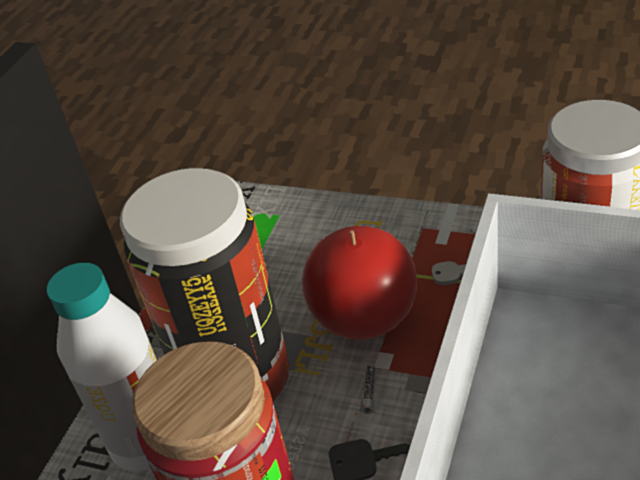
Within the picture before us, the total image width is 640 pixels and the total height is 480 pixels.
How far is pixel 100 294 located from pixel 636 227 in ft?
1.048

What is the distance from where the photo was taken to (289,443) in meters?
0.544

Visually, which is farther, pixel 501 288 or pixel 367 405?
pixel 501 288

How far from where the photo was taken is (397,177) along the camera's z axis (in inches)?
81.95

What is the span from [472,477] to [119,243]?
1636 mm

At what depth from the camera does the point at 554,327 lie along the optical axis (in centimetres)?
57.9

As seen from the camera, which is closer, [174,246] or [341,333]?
[174,246]

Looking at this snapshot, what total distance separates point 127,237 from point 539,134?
179.1cm

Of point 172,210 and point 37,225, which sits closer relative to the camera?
point 172,210

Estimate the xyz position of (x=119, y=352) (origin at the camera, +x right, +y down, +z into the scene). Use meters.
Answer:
(-0.109, 0.061, 0.480)

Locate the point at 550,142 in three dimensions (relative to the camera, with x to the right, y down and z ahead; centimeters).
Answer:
(14.5, -6.1, 55.3)

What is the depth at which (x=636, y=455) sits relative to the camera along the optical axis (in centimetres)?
50.2

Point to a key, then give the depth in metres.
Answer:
[360, 458], 0.525 metres

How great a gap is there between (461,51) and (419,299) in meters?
1.948

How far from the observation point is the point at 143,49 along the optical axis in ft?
8.885

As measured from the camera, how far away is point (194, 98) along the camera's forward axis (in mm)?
2461

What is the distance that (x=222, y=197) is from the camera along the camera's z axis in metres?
0.485

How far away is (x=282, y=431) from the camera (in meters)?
0.551

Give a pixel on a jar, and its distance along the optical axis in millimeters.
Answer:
[208, 417], 403 millimeters
